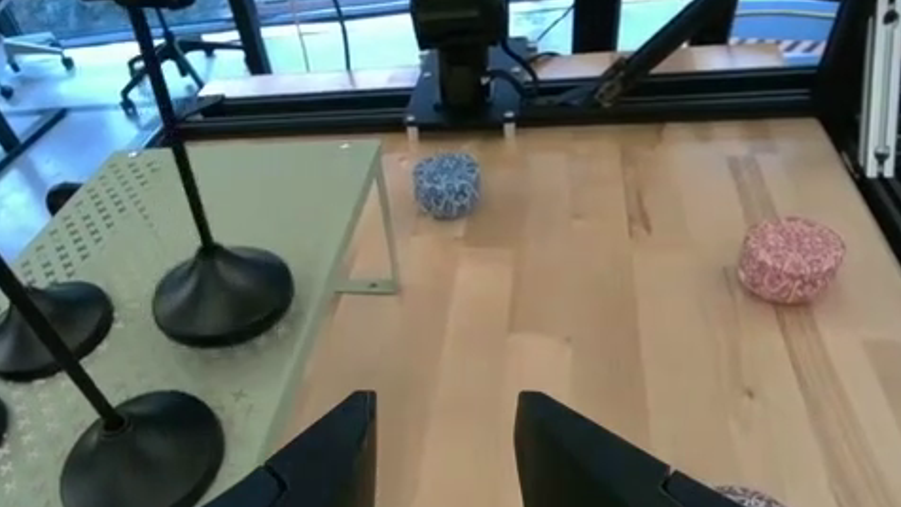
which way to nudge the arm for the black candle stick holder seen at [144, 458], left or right Left.
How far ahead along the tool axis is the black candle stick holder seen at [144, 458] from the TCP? About 11.1 cm.
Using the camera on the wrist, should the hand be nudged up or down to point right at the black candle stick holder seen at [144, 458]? Down.
